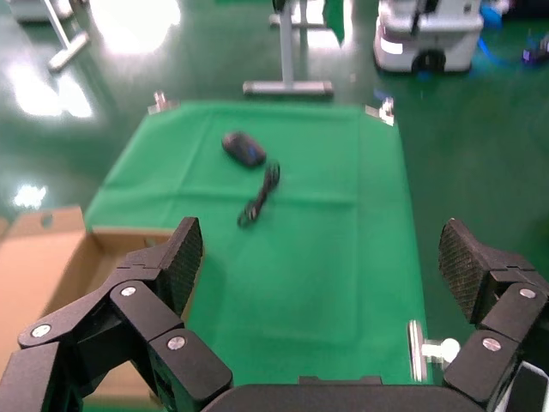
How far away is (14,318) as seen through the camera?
0.544 m

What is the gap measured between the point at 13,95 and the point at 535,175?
9.662 feet

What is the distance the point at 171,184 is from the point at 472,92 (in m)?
2.038

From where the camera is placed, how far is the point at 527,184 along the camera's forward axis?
1630 millimetres

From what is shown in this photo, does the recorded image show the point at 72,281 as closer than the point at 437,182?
Yes

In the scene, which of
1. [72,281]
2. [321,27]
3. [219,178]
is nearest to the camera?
[72,281]

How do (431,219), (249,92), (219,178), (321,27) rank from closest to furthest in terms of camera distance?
(219,178) → (431,219) → (249,92) → (321,27)

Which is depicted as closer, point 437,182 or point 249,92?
point 437,182

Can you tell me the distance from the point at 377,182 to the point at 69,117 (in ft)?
6.753

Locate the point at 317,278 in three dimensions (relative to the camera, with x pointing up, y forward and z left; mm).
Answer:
(-112, 573, -68)

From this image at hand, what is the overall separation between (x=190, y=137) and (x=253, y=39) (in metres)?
2.157

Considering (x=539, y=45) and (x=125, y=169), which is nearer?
(x=125, y=169)

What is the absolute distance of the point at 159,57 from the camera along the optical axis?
260.9 cm

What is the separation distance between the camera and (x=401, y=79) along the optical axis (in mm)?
2246

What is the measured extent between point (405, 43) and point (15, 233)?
7.000ft

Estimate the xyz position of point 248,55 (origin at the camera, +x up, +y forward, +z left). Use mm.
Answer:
(1022, 2554, 173)

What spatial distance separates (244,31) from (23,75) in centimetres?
150.7

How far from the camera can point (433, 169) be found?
172.5 cm

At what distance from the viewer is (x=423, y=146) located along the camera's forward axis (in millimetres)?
1830

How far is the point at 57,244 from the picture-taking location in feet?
2.047

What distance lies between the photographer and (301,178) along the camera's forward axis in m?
0.719

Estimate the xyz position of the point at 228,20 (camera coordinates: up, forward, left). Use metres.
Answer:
(1.456, 2.957, 0.355)

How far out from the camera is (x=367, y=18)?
2859mm
